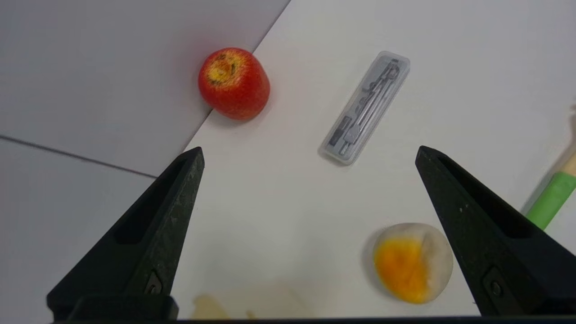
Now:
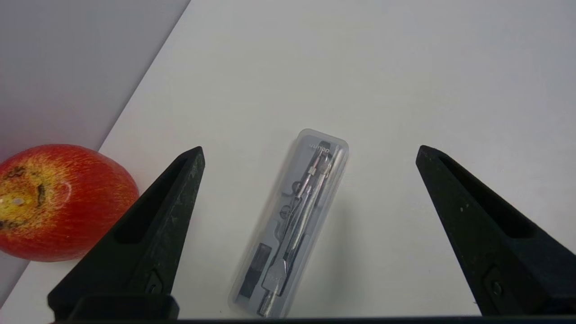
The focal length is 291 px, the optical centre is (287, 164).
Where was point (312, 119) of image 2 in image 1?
[389, 46]
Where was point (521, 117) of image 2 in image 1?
[543, 44]
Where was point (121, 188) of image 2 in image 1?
[265, 78]
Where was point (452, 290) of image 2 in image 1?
[466, 150]
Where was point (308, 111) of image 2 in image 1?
[386, 41]
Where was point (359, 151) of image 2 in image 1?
[418, 66]
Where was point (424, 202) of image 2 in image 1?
[458, 98]
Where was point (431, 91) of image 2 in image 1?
[478, 27]
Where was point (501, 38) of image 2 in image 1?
out of view
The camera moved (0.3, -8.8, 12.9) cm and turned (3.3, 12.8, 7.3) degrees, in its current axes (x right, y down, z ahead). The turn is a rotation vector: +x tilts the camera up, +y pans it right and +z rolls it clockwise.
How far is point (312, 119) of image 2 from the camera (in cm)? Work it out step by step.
Match in image 1: (389, 46)
Lens distortion: small
With the camera's turn undone = (389, 46) rotated by (-3.3, -12.8, -7.3) degrees = (306, 63)
Disparity in y = 63 − 119 = -56 px
Pixels from centre = 63 − 164 = -101 px
Depth = (focal length × move down − pixels from centre × move ahead) / disparity = (291 × (-8.8) − (-101) × 12.9) / (-56) = (-2560.8 − (-1302.9)) / (-56) = -1257.9 / (-56) = 22.5 cm
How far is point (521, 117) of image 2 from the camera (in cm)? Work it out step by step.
Match in image 1: (543, 44)
Lens distortion: small
With the camera's turn undone = (543, 44) rotated by (-3.3, -12.8, -7.3) degrees = (429, 56)
Disparity in x = 429 − 521 = -92 px
Pixels from centre = 429 − 287 = 142 px
Depth = (focal length × move right − pixels from centre × move ahead) / disparity = (291 × 0.3 − 142 × 12.9) / (-92) = (87.3 − 1831.8) / (-92) = -1744.5 / (-92) = 19.0 cm
